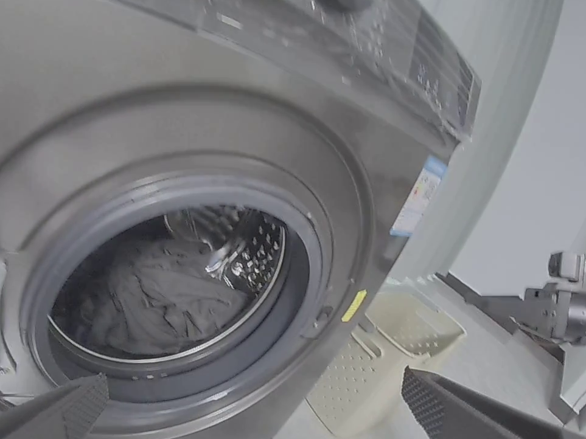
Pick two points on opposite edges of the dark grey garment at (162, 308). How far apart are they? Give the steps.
True span ≈ 17.8 cm
Edge pixels: (158, 239), (166, 355)
Span in pixels = sqrt((166 - 158)^2 + (355 - 239)^2) = 116 px
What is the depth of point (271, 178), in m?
0.26
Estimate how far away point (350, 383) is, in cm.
70.0
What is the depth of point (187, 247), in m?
0.51
